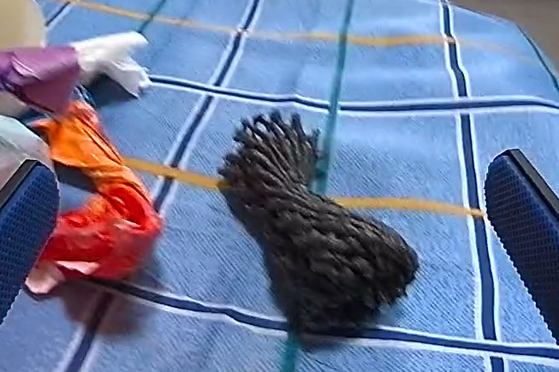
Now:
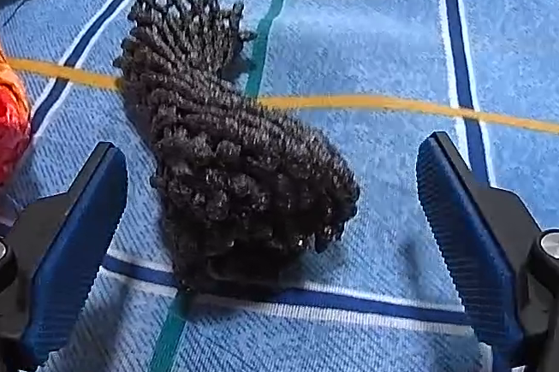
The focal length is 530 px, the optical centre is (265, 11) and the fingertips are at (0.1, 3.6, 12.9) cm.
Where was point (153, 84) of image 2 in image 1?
[269, 193]
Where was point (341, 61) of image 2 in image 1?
[385, 171]
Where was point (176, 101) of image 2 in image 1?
[296, 209]
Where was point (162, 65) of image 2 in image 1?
[272, 179]
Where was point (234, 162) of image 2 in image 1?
[355, 251]
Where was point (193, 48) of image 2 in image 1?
[290, 166]
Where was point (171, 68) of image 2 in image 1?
[280, 182]
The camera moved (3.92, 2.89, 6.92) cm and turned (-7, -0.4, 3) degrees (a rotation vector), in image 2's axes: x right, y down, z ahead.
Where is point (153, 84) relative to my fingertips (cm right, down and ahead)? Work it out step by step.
In image 1: (269, 193)
Lens distortion: small
With the camera's turn undone = (269, 193) rotated by (7, 0.4, -3) degrees = (280, 123)
Parallax in x = 280 − 153 = 127 px
Pixels from centre = 280 − 265 = 15 px
Depth = (focal length × move right − pixels from centre × move ahead) ÷ parallax = (530 × 3.92 − 15 × 6.92) ÷ 127 = (2077.6 − 103.8) ÷ 127 = 1973.8 ÷ 127 = 15.5 cm
Right of the camera = (x − centre x) × depth ÷ focal length = (153 − 265) × 15.5 ÷ 530 = -3.3 cm
Down from the camera = (y − centre y) × depth ÷ focal length = (84 − 11) × 15.5 ÷ 530 = 2.1 cm
Offset = (right, down, depth) − fingertips = (-3.3, 2.1, 15.5) − (0.1, 3.6, 12.9) = (-3.4, -1.5, 2.6) cm
Between the fingers? no
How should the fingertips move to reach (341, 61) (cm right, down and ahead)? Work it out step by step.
In image 1: (385, 171)
Lens distortion: too large to triangulate
Estimated depth ≈ 20.1 cm
Right of the camera = (x − centre x) × depth ÷ focal length = (341 − 265) × 20.1 ÷ 530 = 2.9 cm
Down from the camera = (y − centre y) × depth ÷ focal length = (61 − 11) × 20.1 ÷ 530 = 1.9 cm
Offset = (right, down, depth) − fingertips = (2.9, 1.9, 20.1) − (0.1, 3.6, 12.9) = (2.8, -1.7, 7.2) cm
Between the fingers? no
